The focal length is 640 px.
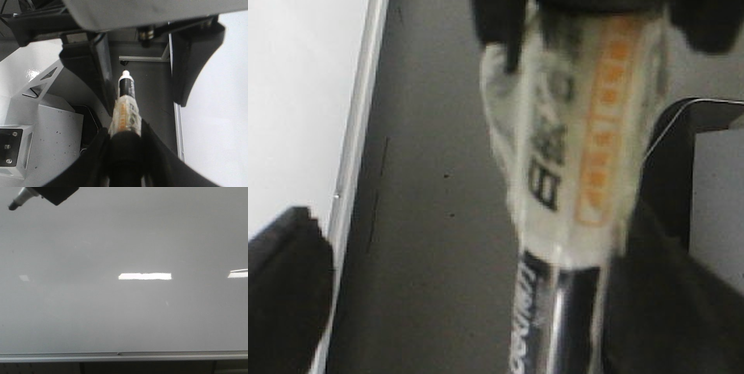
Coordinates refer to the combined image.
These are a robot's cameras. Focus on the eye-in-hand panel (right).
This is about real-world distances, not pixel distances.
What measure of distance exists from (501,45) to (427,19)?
3.614 ft

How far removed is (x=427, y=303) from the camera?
1.075 m

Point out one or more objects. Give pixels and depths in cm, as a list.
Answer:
- marker (572, 148): 8.0 cm

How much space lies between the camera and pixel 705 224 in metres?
0.833

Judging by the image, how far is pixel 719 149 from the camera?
0.821 metres

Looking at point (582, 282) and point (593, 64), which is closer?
point (593, 64)

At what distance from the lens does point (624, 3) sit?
70mm

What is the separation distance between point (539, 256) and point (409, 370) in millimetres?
1019

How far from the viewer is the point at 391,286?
1.084 meters

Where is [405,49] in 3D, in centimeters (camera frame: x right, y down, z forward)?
(-16.3, -24.4, 113.3)

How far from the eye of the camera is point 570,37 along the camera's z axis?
0.074 m

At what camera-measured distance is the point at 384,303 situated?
3.549ft

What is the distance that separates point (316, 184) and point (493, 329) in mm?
687

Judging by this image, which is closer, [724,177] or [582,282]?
[582,282]

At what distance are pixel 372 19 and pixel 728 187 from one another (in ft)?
1.660

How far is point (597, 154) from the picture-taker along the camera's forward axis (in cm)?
8.0

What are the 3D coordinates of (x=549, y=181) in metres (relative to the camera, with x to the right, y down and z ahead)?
(0.007, -0.001, 0.084)

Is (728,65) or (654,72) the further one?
(728,65)
